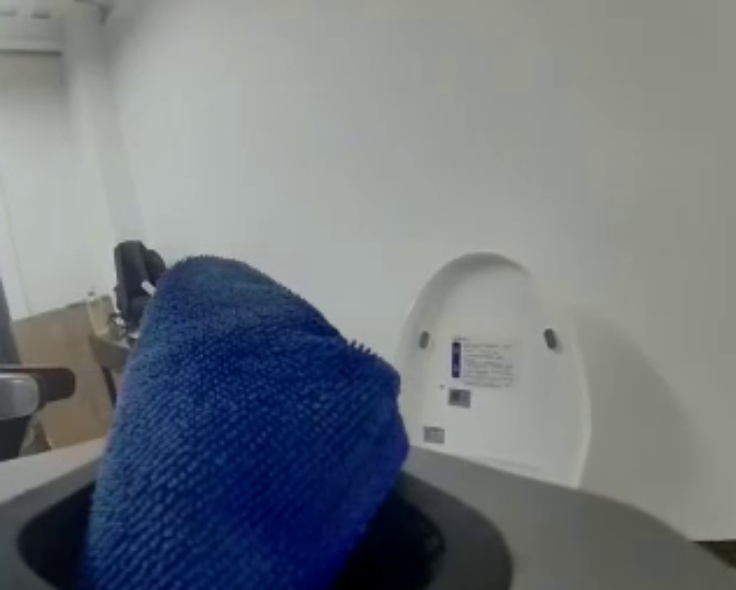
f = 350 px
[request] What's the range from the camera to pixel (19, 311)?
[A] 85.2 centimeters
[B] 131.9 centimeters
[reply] B
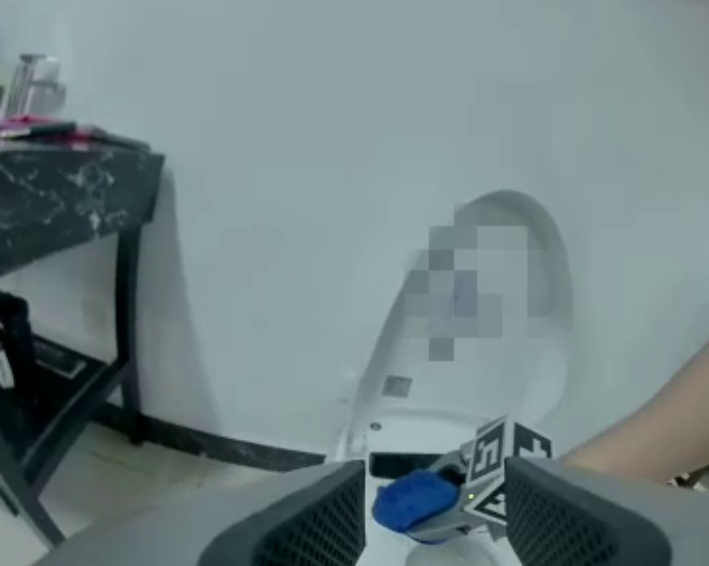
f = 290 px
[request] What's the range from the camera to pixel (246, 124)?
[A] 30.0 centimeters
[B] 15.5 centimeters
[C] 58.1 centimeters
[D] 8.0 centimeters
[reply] C
